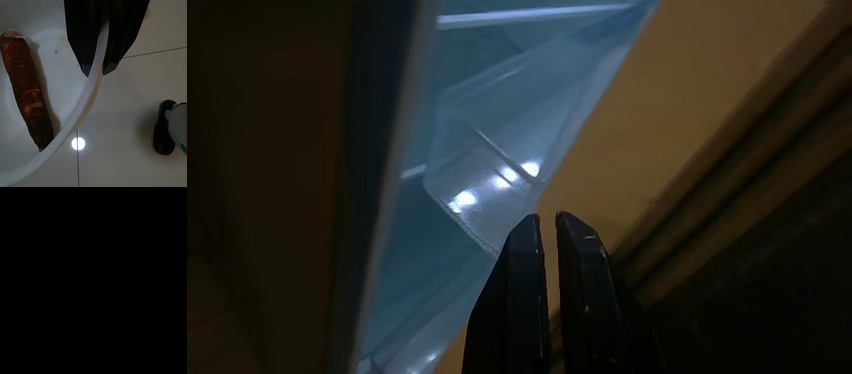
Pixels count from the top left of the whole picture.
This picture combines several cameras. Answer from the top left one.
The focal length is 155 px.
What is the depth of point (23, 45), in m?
0.147
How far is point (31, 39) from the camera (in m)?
0.161
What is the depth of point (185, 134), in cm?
27.7
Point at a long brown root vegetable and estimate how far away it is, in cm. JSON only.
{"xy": [26, 93], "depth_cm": 12.5}
